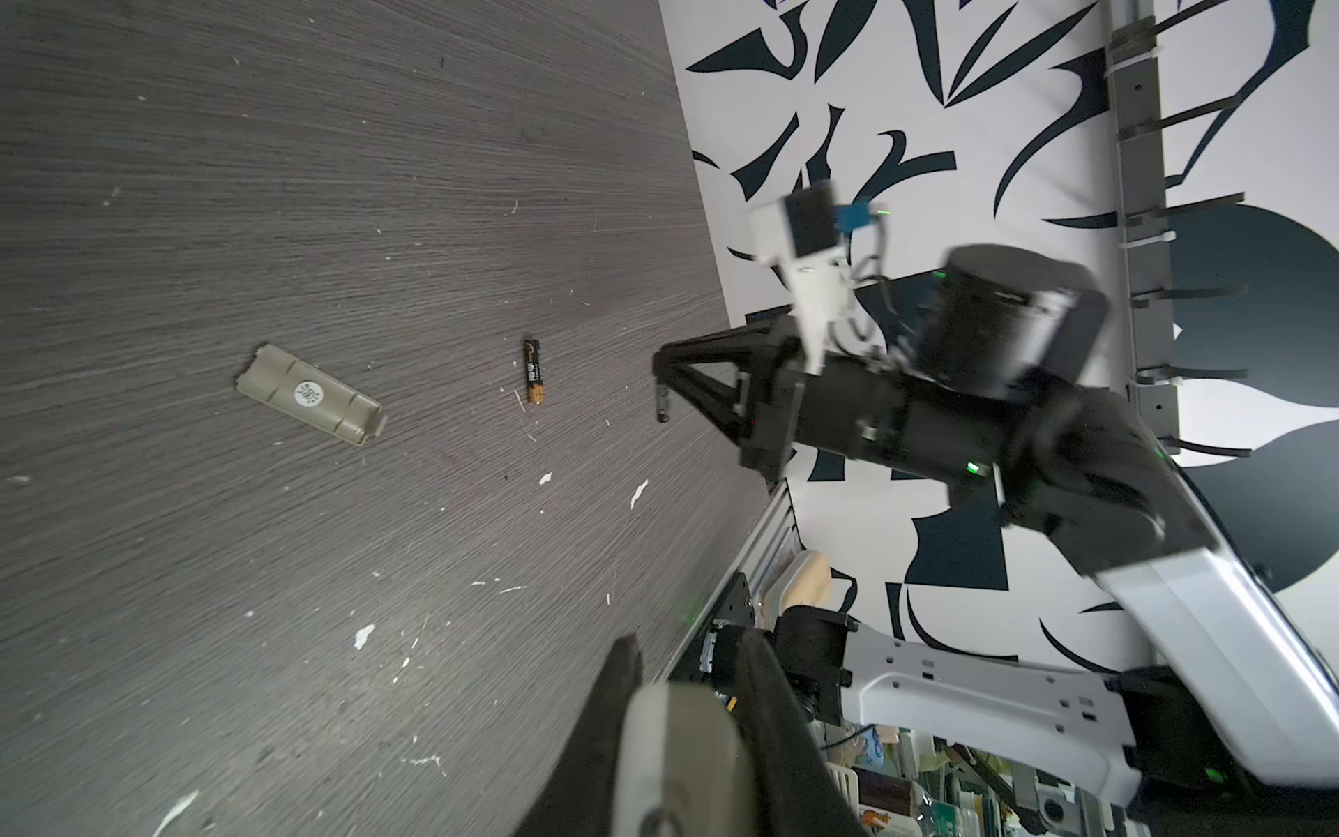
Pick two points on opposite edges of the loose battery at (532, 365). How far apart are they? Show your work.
Physical size ≈ 4.7 cm
Edges: (530, 335), (536, 403)
Apparent size = √((536 − 530)² + (403 − 335)²) = 68 px
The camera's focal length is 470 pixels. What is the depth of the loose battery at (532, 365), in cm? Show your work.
Distance from the camera = focal length × physical size ÷ apparent size = 470 × 4.7 ÷ 68 = 32.5 cm
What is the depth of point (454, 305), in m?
0.299
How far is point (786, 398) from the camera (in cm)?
25.0
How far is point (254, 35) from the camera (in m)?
0.225
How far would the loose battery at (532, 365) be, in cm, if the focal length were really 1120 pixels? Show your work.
Distance from the camera = focal length × physical size ÷ apparent size = 1120 × 4.7 ÷ 68 = 77.4 cm
